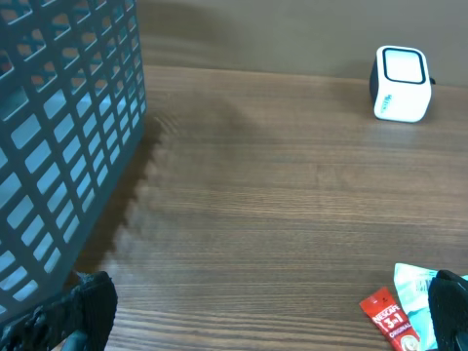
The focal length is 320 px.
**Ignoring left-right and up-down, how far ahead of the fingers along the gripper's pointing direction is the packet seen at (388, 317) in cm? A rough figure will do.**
about 14 cm

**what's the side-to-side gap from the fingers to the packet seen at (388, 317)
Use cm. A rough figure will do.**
11 cm right

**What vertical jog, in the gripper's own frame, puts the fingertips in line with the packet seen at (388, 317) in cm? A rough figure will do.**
18 cm down

